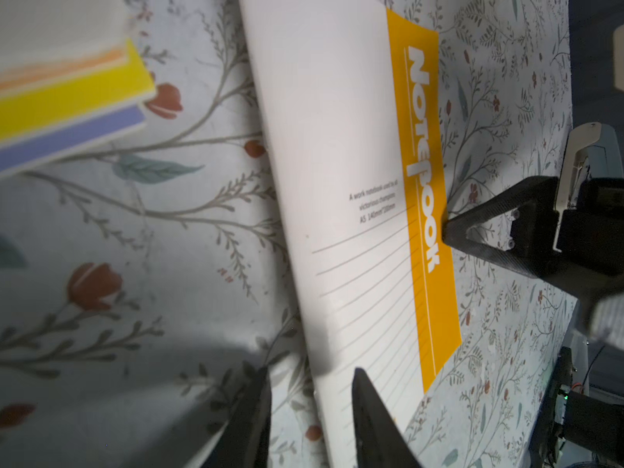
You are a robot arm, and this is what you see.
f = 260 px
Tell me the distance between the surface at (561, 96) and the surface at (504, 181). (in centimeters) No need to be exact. 27cm
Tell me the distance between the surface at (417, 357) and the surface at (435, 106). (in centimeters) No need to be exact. 15cm
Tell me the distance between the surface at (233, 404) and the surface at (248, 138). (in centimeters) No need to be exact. 9cm
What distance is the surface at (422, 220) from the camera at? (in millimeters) 161mm
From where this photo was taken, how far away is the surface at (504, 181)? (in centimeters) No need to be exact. 25cm
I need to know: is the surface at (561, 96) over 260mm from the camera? yes
